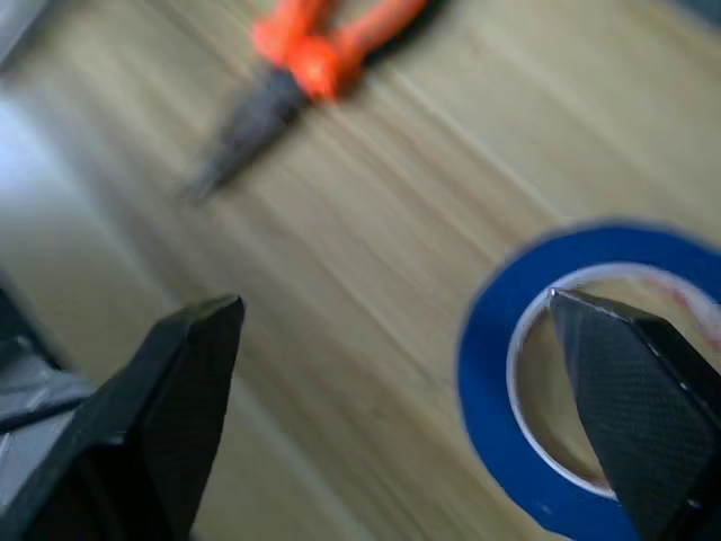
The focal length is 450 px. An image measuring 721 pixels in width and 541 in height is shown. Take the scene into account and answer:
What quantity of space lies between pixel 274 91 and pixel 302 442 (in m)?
0.153

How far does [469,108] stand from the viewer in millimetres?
193

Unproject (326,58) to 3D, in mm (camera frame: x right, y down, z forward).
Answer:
(-12, -93, 193)

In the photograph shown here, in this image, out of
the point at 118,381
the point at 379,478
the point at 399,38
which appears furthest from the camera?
the point at 399,38

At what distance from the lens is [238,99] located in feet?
0.691

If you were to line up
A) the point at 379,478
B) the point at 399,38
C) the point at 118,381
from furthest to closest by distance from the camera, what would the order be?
the point at 399,38
the point at 379,478
the point at 118,381

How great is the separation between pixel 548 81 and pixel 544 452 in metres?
0.152

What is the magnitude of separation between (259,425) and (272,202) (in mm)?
96

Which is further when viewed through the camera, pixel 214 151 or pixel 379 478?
pixel 214 151

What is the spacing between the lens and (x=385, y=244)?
189 millimetres

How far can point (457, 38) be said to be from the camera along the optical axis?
200 mm

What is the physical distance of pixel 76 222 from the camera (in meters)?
0.215

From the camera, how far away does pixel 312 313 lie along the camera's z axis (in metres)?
0.189

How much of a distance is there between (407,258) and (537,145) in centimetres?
7.3

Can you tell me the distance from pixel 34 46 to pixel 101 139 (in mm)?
71

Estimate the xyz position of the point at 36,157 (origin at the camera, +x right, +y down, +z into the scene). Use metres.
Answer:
(-0.161, -0.057, 0.224)

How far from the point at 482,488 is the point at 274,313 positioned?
0.351ft

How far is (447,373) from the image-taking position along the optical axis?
0.175 metres

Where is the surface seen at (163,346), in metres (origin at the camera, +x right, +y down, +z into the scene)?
(-0.030, 0.012, 0.070)

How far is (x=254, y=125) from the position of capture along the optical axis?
0.199 metres

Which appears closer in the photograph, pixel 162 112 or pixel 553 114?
pixel 553 114

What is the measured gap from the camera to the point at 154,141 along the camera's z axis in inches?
8.45
